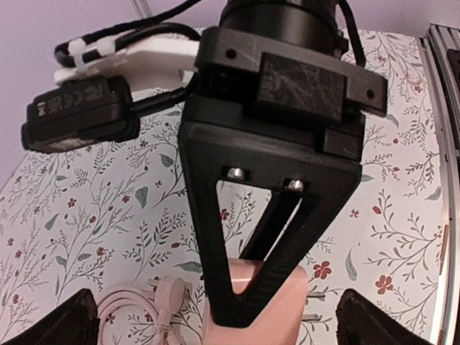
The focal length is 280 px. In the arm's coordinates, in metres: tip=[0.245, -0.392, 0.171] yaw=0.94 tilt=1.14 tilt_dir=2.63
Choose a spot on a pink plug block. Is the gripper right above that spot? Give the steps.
Pink plug block: pixel (273, 331)
Going straight down, the gripper lands at: (223, 315)
Error right in the picture ≈ 0.018 m
Error up in the picture ≈ -0.006 m
Picture right, in the arm's axes = (cos(yaw), sin(yaw)) = (cos(0.94), sin(0.94)) = (0.590, 0.808)
Picture up, in the arm's axes = (-sin(yaw), cos(yaw)) = (-0.808, 0.590)
Move = error right · picture right + error up · picture up = 0.018 · (0.590, 0.808) + (-0.006) · (-0.808, 0.590) = (0.015, 0.011) m
Target = tip + move = (0.245, -0.392) + (0.015, 0.011) = (0.260, -0.381) m
Distance to move = √(0.015² + 0.011²) = 0.019 m
Lined up (within 0.02 m)? 0.019 < 0.02, so yes
